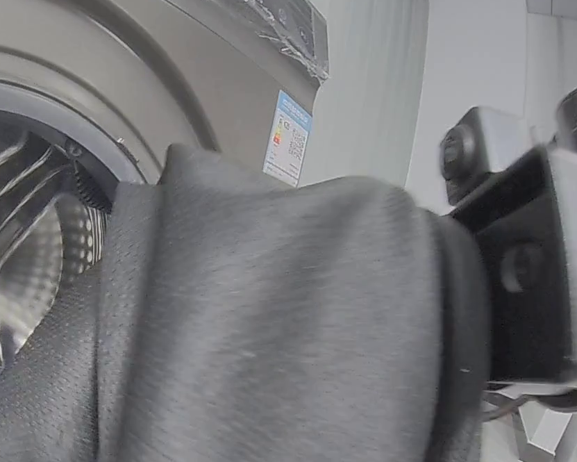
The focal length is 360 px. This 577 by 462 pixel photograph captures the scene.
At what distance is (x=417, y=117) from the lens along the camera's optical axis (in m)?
2.629

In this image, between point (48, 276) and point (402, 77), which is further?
point (402, 77)

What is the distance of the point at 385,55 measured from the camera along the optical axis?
2009 millimetres

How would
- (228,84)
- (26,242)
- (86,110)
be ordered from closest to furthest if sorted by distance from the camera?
(86,110)
(228,84)
(26,242)

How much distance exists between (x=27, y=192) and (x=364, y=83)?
5.570 ft

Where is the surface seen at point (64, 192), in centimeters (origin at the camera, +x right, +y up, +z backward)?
(-32.4, 7.5, -48.3)

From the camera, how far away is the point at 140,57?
0.242m

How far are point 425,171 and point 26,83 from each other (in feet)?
8.554

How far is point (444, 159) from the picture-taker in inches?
5.63

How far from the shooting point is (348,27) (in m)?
1.627

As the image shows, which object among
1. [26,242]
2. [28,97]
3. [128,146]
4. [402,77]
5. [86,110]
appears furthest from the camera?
[402,77]

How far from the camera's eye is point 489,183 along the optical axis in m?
0.118

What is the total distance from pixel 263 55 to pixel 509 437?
2.126m

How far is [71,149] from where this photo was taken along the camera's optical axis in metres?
0.221

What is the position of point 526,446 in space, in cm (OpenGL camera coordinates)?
(121.2, -91.1, -142.2)

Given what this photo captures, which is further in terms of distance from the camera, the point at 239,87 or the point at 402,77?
the point at 402,77

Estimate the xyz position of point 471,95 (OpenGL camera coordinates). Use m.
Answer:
(1.262, 0.973, -2.491)

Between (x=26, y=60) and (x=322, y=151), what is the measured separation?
141.7 centimetres

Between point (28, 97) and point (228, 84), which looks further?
point (228, 84)

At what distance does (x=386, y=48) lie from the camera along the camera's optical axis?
6.622 feet

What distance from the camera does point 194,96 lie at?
0.283 m

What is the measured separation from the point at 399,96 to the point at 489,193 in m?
2.371

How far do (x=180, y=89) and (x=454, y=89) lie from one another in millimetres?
2751
